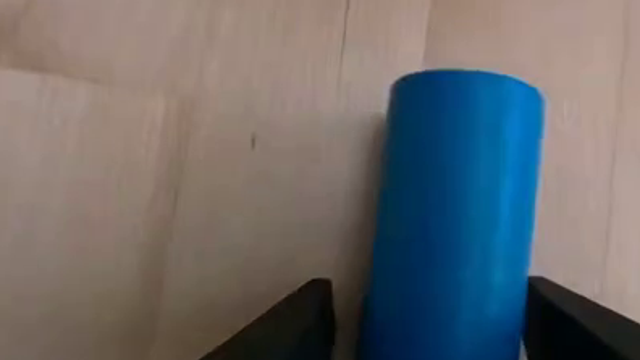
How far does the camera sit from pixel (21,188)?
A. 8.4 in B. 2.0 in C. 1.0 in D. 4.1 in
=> D.
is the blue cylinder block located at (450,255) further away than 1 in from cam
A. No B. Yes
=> B.
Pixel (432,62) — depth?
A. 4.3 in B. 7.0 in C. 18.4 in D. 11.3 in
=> A.
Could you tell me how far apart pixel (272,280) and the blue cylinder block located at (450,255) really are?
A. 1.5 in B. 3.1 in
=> A.
